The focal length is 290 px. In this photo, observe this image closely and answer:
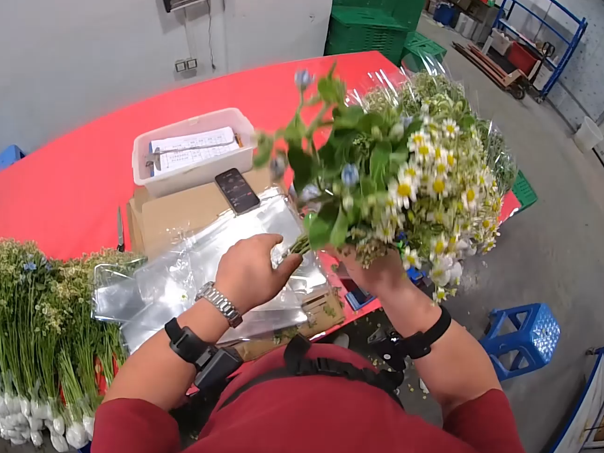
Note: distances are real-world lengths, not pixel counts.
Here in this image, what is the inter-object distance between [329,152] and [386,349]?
29.0 cm

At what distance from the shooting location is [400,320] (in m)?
0.349

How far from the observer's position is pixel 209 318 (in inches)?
13.00

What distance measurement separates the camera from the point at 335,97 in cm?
15.9

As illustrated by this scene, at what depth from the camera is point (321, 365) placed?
1.213 ft

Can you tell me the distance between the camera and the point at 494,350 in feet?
4.722

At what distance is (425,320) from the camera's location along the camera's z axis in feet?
1.081

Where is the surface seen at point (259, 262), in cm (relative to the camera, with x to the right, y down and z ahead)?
(-5.6, 4.8, 37.7)

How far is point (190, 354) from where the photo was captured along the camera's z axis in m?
0.315

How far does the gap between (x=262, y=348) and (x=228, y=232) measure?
322 mm

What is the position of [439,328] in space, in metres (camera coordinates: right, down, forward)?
(0.182, 0.131, 0.328)

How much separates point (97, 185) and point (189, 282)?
0.600 meters

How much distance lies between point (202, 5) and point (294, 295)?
205.8 centimetres

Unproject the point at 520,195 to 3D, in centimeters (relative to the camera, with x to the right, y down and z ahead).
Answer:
(154.1, -22.0, 158.4)

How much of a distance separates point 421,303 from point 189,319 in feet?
0.965

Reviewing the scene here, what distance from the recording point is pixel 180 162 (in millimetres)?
876

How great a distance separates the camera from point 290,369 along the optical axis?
1.233 feet
